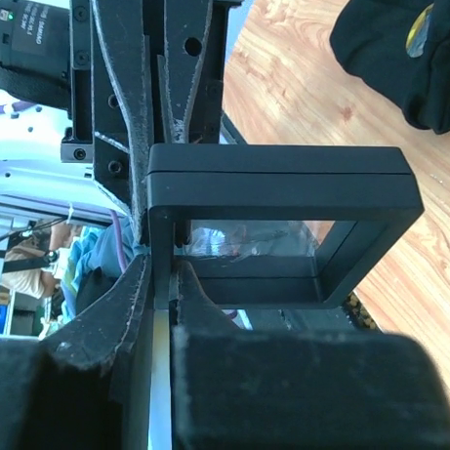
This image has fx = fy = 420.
Prompt: Relative to the hand, does the garment near (436, 40) fall on the left or right?
Response: Right

Prompt: Find the depth of the garment near (436, 40).
Response: Roughly 11.2 inches

